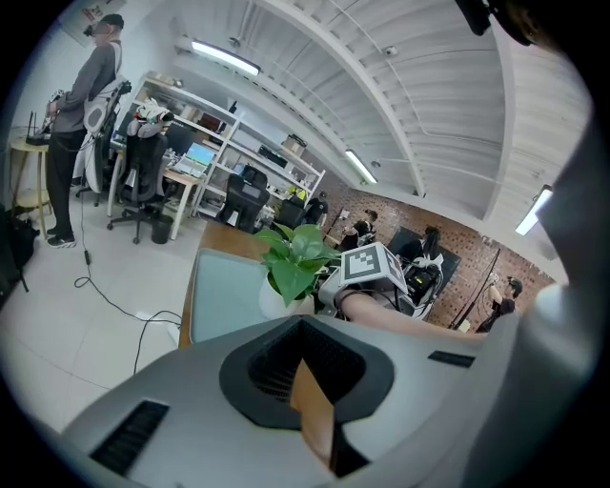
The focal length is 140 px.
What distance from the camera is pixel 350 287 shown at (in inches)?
7.68

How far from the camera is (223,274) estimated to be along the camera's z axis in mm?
385

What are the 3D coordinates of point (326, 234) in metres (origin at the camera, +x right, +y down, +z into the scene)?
(0.800, -0.202, 4.633)

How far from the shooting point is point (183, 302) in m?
0.853

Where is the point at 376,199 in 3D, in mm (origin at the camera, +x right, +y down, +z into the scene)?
(2117, -1171, 3711)

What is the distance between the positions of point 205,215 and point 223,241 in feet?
8.161

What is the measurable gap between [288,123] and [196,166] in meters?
2.310

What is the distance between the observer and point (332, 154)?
345.7 cm

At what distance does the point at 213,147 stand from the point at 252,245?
227.7 centimetres

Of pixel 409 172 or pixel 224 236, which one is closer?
pixel 224 236

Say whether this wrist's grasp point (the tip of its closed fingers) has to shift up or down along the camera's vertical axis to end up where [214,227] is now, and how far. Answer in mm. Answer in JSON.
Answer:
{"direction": "up", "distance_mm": 120}

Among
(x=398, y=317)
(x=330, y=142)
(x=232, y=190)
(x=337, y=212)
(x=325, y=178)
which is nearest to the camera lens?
(x=398, y=317)

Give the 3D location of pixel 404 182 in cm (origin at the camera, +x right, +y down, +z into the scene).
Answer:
(260.7, -149.0, 305.5)

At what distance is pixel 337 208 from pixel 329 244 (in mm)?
1286

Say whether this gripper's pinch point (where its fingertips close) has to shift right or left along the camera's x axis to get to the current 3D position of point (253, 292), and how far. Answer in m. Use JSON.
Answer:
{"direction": "left", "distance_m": 0.150}

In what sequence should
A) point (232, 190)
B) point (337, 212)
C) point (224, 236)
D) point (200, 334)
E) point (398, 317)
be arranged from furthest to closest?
point (337, 212)
point (232, 190)
point (224, 236)
point (200, 334)
point (398, 317)

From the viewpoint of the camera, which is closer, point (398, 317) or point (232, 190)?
point (398, 317)

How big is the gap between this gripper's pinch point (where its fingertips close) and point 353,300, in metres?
0.096

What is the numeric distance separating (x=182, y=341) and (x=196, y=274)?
0.181 metres

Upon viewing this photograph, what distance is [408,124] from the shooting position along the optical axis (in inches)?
57.63

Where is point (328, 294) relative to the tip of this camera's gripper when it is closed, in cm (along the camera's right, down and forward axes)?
(3.0, 2.3, 8.9)

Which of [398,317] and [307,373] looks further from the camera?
[307,373]

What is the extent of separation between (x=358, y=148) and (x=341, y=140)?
0.444 meters

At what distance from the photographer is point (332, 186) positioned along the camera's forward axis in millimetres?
5257

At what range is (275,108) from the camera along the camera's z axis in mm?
2375

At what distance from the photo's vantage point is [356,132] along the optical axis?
2389mm

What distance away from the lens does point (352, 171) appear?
397.1 centimetres
